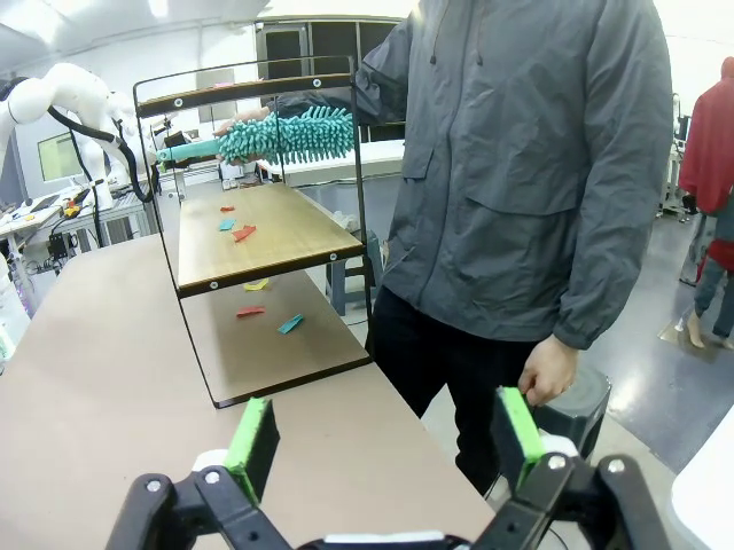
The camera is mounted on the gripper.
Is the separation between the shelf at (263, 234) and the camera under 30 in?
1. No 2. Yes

2

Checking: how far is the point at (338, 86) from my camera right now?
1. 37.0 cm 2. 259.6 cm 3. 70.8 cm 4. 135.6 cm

1

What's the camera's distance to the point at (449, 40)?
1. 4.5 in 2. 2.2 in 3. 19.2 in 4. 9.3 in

3

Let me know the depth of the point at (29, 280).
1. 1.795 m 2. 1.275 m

1

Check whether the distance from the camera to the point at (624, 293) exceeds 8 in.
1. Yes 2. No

1

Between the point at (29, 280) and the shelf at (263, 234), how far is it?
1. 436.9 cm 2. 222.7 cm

2

